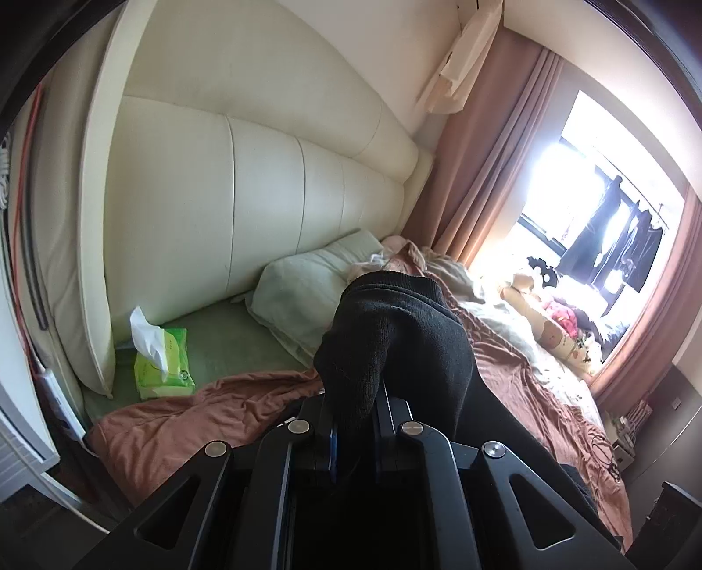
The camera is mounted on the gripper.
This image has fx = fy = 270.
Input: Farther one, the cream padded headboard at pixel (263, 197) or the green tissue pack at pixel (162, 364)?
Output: cream padded headboard
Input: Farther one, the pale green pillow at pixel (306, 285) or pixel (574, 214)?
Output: pixel (574, 214)
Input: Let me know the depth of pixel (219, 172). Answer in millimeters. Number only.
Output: 361
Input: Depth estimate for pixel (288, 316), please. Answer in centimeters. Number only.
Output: 55.9
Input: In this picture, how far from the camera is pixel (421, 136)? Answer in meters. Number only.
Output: 1.323
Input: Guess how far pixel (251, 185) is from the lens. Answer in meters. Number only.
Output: 0.437
